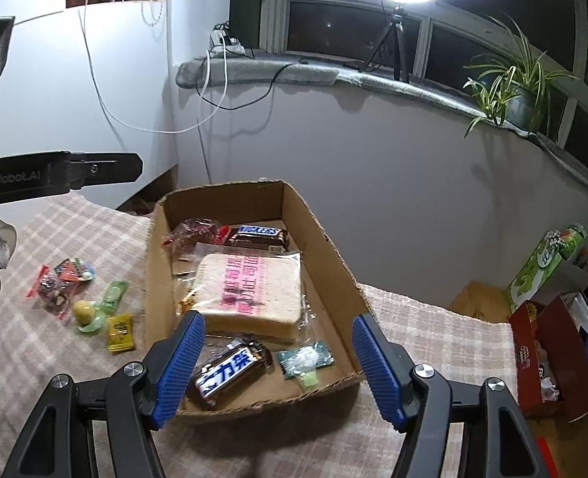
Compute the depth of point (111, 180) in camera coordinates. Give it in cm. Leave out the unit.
12.4

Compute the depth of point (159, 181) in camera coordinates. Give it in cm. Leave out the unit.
78.5

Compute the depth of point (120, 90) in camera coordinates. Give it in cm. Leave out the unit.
45.9

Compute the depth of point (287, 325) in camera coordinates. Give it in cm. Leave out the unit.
21.7

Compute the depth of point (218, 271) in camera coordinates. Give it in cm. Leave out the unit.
23.7

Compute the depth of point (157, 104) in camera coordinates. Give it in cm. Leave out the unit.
59.2

